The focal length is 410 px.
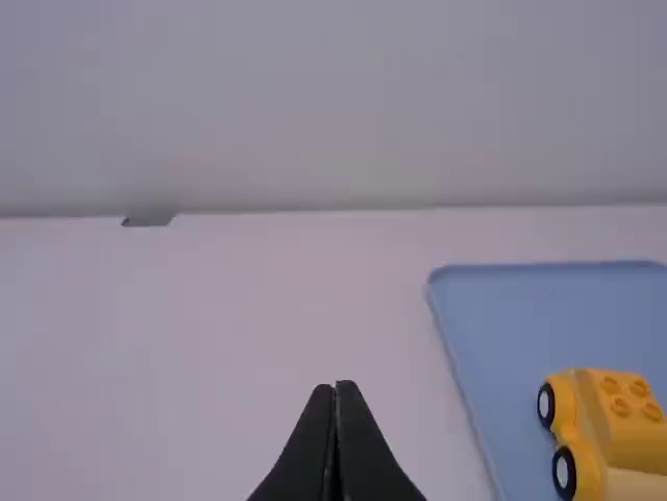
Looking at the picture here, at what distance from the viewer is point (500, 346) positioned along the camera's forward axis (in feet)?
1.156

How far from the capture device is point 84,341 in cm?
36.7

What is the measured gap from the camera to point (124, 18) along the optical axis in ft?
1.530

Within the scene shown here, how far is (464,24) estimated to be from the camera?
0.479 meters

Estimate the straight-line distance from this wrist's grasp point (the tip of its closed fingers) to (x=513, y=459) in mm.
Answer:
231

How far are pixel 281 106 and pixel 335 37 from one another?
10.5 cm

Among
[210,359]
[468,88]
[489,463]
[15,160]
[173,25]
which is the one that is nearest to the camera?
[489,463]

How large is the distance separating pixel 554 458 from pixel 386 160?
411 millimetres

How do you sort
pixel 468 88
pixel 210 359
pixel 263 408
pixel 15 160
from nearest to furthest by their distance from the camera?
pixel 263 408, pixel 210 359, pixel 468 88, pixel 15 160

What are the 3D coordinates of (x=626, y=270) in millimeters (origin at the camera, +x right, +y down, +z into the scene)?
(320, 17, 443)

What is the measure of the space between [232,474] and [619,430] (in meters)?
0.232

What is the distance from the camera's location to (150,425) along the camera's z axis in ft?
0.976

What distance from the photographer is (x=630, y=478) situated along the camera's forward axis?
0.213 meters

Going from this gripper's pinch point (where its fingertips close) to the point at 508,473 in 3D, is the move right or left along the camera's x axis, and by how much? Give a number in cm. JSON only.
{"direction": "right", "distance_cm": 11.1}

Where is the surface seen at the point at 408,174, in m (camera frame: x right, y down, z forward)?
(0.103, -0.114, 0.579)

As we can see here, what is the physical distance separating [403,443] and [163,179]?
47.2cm

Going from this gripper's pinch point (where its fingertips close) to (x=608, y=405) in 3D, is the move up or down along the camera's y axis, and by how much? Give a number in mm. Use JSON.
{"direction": "down", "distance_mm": 51}

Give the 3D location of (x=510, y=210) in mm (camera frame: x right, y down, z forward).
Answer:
(248, -64, 577)

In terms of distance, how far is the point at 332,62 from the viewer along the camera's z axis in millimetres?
498

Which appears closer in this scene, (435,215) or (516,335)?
(516,335)

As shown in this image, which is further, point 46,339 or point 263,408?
point 46,339

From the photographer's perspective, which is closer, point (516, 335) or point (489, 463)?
point (489, 463)

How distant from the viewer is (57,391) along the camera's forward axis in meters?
0.321

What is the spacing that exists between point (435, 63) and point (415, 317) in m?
0.319

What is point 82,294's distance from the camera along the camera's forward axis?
0.424 meters

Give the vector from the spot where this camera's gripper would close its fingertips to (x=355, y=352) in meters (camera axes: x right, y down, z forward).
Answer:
(0.018, 0.049, 0.261)

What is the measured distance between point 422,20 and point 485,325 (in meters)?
0.356
